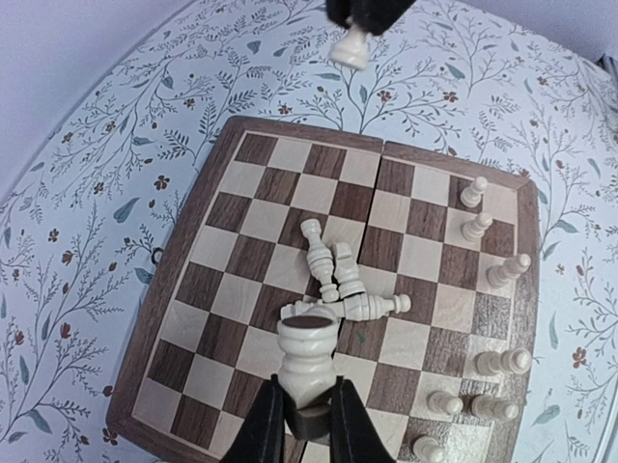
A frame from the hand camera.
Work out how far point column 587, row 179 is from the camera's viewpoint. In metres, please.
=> 0.265 m
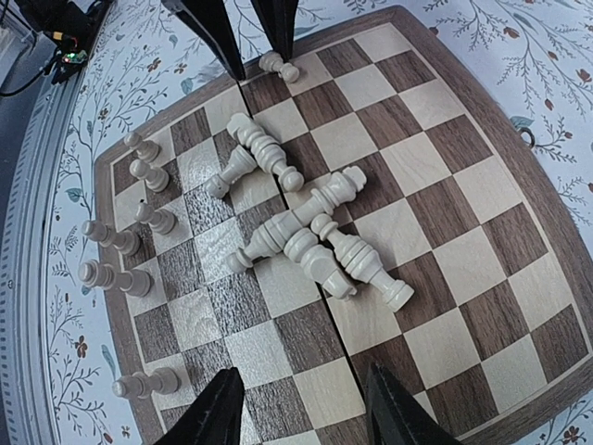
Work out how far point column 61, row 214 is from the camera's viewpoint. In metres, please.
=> 0.260 m
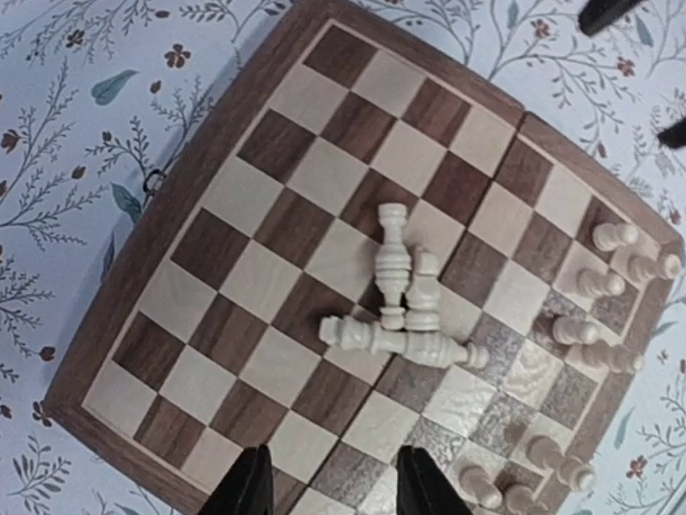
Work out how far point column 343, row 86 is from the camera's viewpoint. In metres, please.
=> 0.220 m
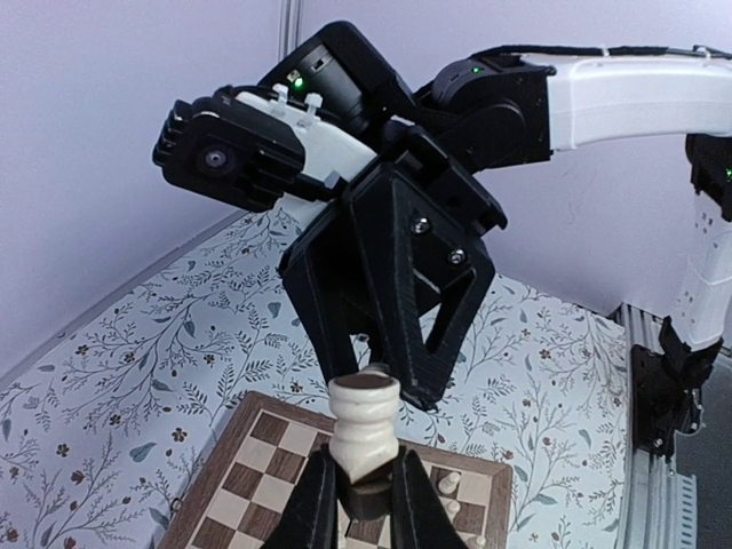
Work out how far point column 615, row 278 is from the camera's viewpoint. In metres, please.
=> 0.604 m
